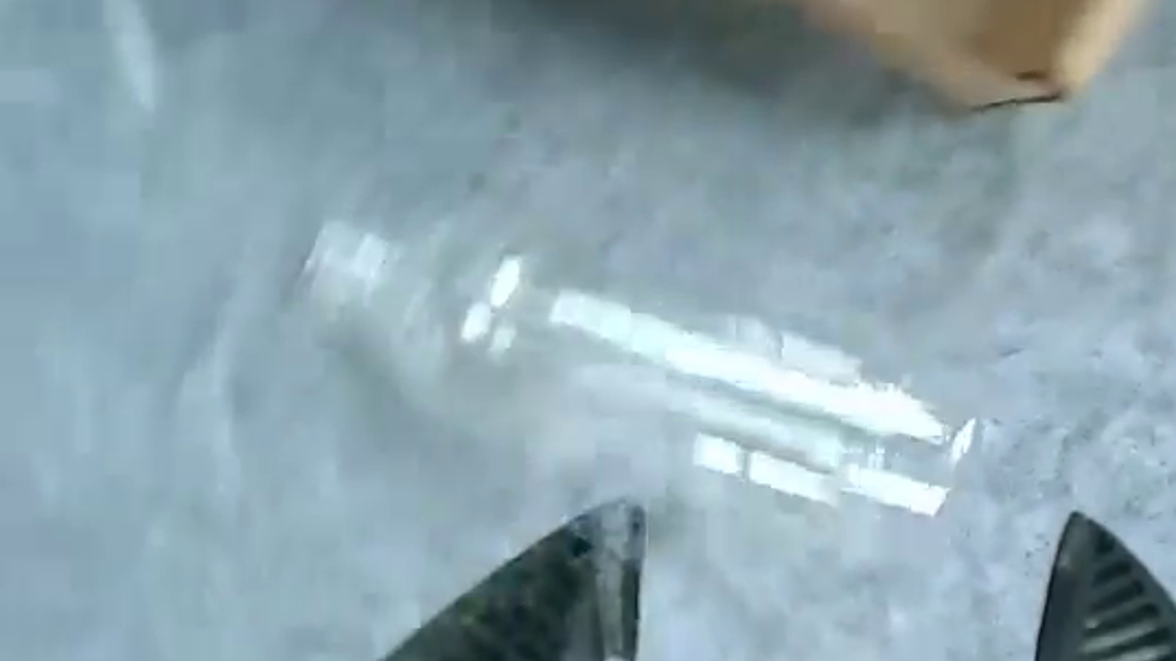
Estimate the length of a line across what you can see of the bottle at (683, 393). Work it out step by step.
Real size ≈ 13.3 cm
Edges: (305, 281), (954, 474)
Size in pixels = √((954 - 305)² + (474 - 281)²) = 677 px
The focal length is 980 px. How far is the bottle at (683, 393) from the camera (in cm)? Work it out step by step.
Depth = focal length × real size / size in pixels = 980 × 13.3 / 677 = 19.3 cm
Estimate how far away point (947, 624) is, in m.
0.209
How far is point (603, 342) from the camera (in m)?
0.194
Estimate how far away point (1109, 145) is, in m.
0.195
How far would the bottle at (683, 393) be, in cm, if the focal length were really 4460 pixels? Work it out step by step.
Depth = focal length × real size / size in pixels = 4460 × 13.3 / 677 = 87.6 cm
